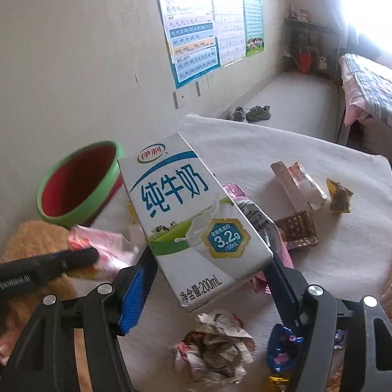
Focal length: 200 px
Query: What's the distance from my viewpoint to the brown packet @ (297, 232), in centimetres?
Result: 23.7 cm.
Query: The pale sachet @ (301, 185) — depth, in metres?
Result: 0.269 m.
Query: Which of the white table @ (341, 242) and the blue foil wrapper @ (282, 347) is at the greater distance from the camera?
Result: The white table.
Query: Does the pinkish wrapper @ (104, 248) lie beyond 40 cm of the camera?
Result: No.
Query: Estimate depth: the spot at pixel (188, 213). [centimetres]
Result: 10.5 cm.
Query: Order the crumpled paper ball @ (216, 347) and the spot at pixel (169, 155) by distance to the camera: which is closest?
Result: The spot at pixel (169, 155).
